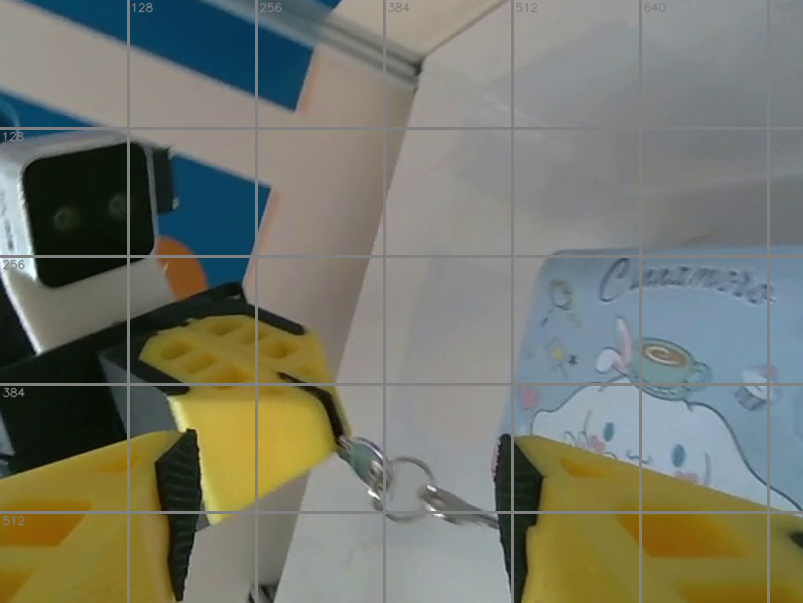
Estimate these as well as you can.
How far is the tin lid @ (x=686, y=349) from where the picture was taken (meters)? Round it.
around 0.24m
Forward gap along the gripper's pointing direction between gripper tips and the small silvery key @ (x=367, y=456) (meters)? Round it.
around 0.04m
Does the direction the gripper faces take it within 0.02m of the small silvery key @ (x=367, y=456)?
no
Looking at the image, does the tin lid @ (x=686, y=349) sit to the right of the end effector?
yes
